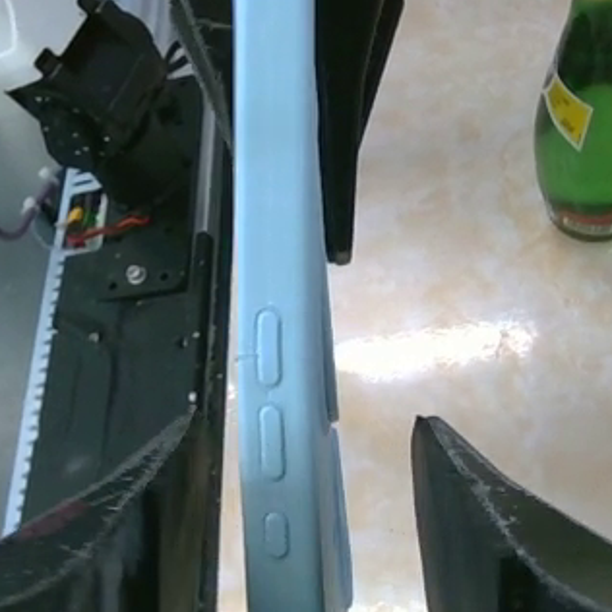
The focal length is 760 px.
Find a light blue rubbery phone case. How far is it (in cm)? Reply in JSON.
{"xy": [299, 564], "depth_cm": 11.3}
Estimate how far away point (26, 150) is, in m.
0.641
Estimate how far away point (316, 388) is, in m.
0.115
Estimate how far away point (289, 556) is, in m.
0.113
